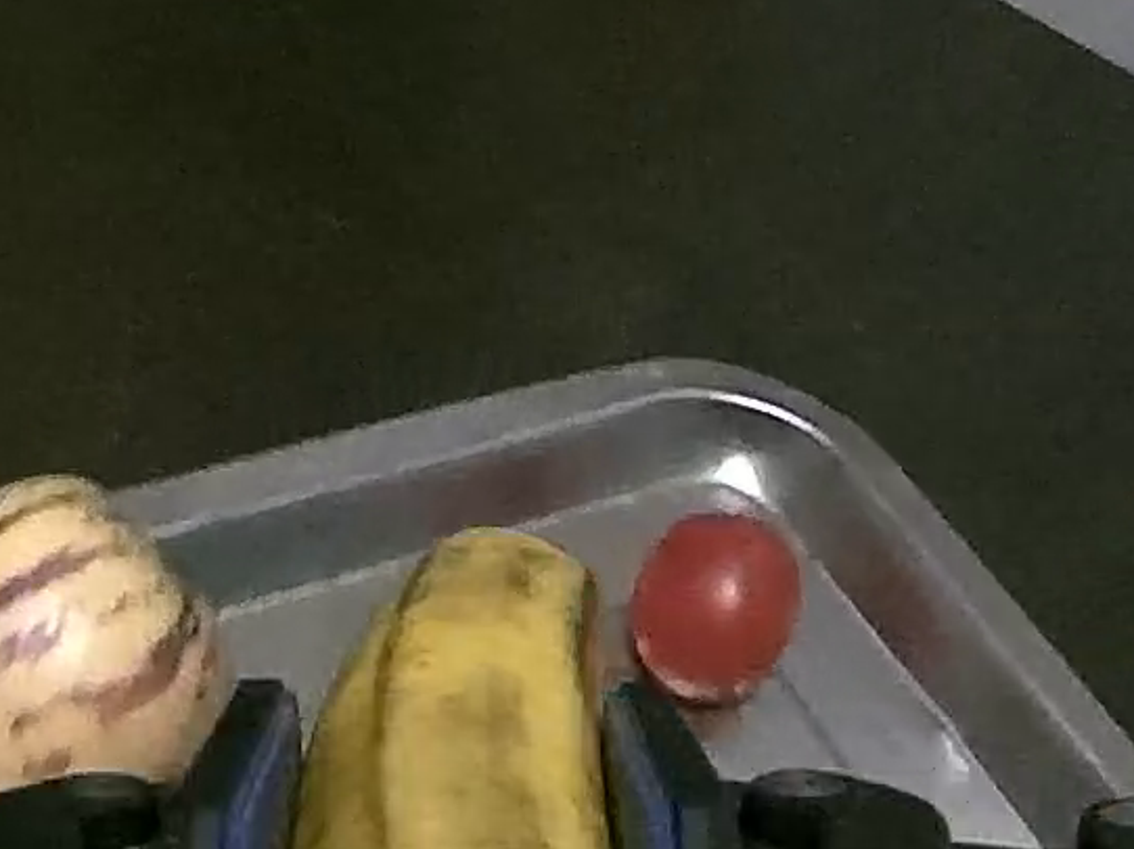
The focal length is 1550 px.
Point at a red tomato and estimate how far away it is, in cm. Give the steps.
Pixel: (718, 605)
Opposite edges: (654, 546), (779, 660)
Apparent size = sqrt((779 - 654)**2 + (660 - 546)**2) = 169 px
Actual size ~ 2.9 cm
Depth = focal length * actual size / apparent size = 1550 * 2.9 / 169 = 26.6 cm
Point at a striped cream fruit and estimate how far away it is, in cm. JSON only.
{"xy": [49, 643], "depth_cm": 20.0}
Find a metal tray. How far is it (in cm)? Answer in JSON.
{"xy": [938, 611], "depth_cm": 27.5}
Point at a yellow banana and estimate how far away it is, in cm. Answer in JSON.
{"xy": [467, 841], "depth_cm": 12.8}
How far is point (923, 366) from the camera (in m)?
0.350
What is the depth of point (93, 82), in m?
0.384
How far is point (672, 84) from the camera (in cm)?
42.6
